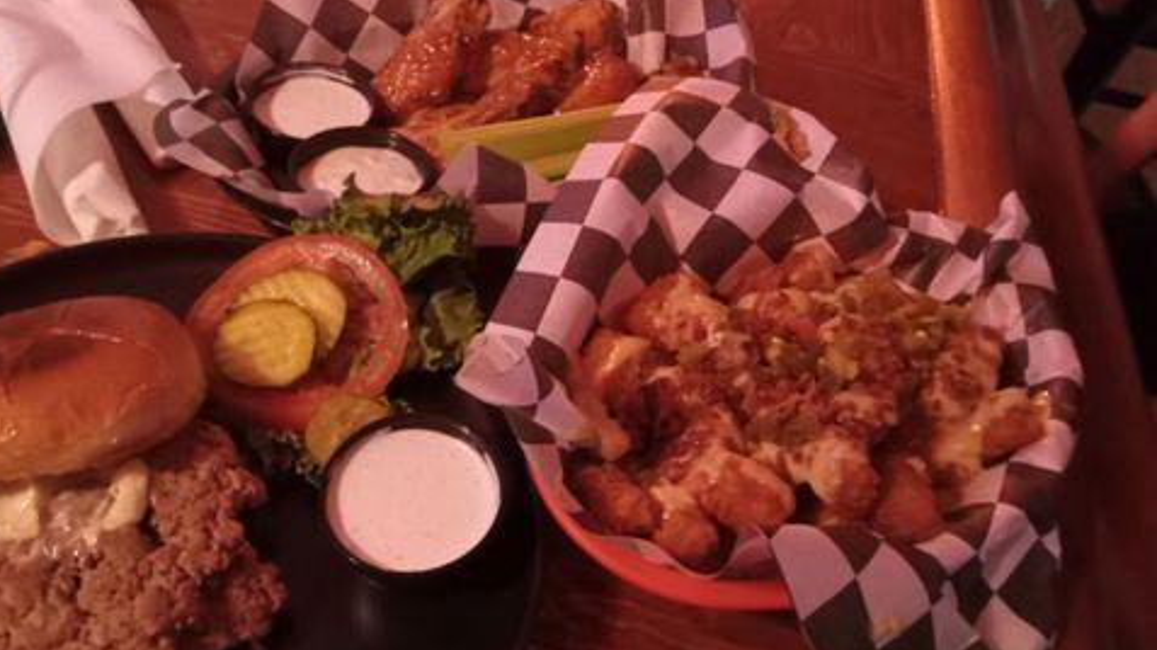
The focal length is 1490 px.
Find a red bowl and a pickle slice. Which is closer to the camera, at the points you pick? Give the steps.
Red bowl: at (663, 573), depth ≈ 49.5 cm
Pickle slice: at (306, 299), depth ≈ 55.7 cm
Depths: 49.5 < 55.7
Closer: red bowl
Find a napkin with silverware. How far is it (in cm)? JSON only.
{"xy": [66, 76], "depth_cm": 63.1}
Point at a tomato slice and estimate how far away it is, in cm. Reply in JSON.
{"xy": [352, 348], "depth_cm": 56.9}
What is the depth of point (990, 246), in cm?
57.8
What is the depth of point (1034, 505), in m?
0.506
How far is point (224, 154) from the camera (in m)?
0.624
